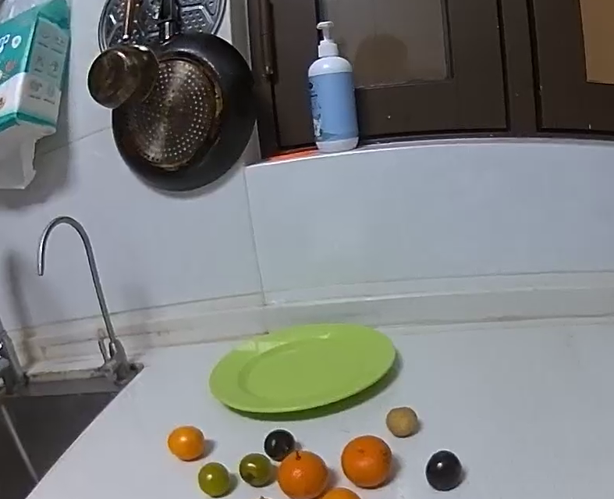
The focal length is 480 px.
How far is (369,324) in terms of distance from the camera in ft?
2.182

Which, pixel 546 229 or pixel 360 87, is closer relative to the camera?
pixel 546 229

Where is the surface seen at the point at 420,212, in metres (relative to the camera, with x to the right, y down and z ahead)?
(0.148, -0.052, 0.631)

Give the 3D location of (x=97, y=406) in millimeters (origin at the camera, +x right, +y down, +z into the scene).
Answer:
(-297, 194, 597)

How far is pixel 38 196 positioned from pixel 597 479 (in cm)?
88.0

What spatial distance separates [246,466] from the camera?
1.189 feet

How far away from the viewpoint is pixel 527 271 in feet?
2.016

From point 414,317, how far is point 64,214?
595mm

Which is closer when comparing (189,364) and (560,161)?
(560,161)

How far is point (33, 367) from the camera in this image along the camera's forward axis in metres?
0.785

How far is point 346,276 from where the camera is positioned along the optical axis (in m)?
0.673

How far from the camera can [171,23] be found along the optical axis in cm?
62.4

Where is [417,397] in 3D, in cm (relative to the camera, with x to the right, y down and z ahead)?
(11.1, 14.9, 46.3)

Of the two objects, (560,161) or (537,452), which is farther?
(560,161)

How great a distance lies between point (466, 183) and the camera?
610mm

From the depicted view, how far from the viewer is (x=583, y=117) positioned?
610 millimetres

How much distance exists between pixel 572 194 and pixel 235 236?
1.543 feet

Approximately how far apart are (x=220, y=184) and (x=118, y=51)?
0.805ft

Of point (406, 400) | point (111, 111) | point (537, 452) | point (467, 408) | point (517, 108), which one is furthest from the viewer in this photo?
point (111, 111)

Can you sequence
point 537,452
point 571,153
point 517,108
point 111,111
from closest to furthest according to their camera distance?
point 537,452
point 571,153
point 517,108
point 111,111

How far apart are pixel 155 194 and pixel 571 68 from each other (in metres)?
0.631

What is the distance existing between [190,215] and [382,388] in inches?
15.12

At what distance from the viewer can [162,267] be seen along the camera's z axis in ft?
2.395
